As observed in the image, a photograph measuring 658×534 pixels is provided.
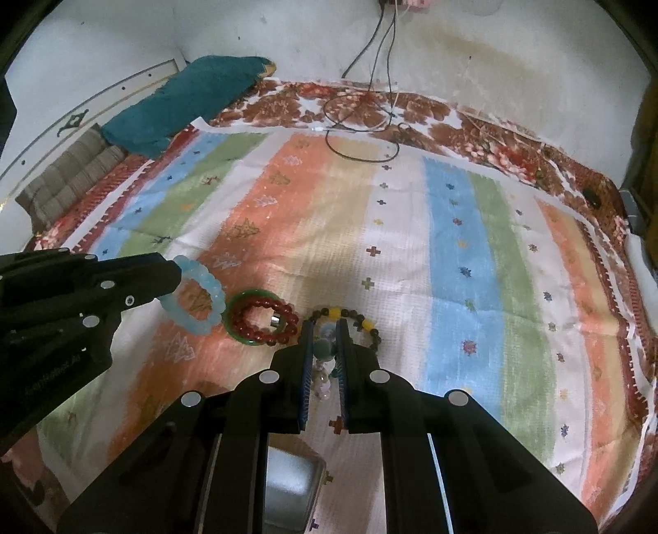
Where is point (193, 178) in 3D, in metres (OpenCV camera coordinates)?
(-0.280, -0.189, 0.450)

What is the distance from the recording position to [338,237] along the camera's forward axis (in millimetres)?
362

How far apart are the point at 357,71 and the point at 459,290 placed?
0.831 m

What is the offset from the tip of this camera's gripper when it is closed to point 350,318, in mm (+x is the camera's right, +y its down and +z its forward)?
(24, 20, 158)

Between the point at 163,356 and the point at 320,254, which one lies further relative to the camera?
the point at 320,254

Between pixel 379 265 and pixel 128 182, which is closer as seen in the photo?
pixel 379 265

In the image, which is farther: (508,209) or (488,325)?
(508,209)

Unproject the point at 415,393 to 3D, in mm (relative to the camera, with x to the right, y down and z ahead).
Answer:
(27, 39, 69)

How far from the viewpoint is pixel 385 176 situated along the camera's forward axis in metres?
0.466

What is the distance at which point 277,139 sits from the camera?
544 mm

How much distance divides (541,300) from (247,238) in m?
0.482

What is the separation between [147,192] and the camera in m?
0.429

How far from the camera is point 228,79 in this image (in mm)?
649

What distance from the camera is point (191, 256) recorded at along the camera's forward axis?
0.325 meters

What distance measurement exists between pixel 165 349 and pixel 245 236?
19.5 centimetres

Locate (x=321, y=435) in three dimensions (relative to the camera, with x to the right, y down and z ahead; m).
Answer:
(-0.006, 0.162, 0.208)

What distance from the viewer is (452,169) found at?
512mm

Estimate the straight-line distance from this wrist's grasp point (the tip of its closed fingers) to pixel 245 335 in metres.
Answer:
0.170

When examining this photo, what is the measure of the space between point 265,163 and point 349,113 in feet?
1.129

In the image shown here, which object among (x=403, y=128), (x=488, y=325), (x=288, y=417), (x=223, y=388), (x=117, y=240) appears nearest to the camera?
(x=288, y=417)

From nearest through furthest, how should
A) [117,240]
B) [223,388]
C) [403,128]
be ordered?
[223,388]
[117,240]
[403,128]

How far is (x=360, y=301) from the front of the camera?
0.301 meters

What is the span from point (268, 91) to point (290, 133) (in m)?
0.349

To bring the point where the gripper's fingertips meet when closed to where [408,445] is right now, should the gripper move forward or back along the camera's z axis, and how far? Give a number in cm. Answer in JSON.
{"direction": "back", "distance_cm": 8.0}

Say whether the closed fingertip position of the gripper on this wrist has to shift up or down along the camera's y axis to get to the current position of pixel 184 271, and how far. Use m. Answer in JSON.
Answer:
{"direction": "up", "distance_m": 0.035}

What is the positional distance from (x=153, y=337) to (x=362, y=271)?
0.281 metres

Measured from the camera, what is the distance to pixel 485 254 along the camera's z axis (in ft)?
1.169
